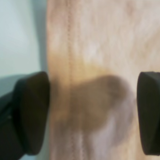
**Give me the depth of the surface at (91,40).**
13.4 cm

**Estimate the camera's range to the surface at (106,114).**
12.6 cm

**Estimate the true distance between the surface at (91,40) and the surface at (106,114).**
5.1 cm

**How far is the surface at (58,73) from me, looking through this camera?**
13.0 cm

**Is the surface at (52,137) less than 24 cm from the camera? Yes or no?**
Yes

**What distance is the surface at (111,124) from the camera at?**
12.4 cm

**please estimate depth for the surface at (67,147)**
12.0 cm

